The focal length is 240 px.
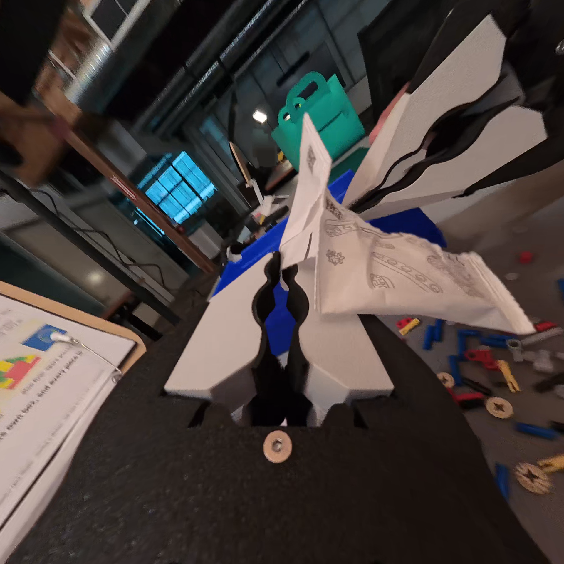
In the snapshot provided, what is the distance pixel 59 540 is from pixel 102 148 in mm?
6436

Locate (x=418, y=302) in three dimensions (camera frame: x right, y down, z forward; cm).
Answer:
(5.0, 0.8, 8.7)

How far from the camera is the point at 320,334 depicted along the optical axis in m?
0.082

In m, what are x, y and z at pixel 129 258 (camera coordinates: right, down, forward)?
(-3.071, -0.463, 4.753)

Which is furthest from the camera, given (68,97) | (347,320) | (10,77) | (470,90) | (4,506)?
(68,97)

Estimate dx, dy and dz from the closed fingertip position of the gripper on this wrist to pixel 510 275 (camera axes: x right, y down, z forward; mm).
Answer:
(196, 9, 51)

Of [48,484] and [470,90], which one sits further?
[48,484]

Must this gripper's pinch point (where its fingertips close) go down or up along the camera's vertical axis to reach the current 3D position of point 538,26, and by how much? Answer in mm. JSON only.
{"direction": "up", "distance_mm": 97}

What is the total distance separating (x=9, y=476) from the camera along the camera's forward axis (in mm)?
179

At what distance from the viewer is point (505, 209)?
260 millimetres

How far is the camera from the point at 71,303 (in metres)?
3.581

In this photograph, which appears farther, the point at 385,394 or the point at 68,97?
the point at 68,97

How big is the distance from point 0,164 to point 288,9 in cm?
582.3

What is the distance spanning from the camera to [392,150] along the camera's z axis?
124mm

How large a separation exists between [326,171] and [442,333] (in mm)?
186

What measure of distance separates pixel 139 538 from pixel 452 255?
0.470 feet

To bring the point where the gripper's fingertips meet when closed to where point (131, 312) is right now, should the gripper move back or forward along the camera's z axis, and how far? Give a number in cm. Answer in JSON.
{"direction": "forward", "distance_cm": 163.1}

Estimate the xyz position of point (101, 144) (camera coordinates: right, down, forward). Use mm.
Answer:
(-3552, -2713, 4664)

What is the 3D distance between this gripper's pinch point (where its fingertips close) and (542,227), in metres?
0.252

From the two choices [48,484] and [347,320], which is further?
[48,484]

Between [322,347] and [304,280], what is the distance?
0.039m

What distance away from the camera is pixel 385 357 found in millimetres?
74

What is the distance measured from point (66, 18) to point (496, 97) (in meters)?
4.239

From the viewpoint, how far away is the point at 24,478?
182 mm

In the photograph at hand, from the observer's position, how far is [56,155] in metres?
3.661

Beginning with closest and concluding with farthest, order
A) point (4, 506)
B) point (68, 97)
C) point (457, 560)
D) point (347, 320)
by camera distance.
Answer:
point (457, 560)
point (347, 320)
point (4, 506)
point (68, 97)

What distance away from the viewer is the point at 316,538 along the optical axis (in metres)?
0.039
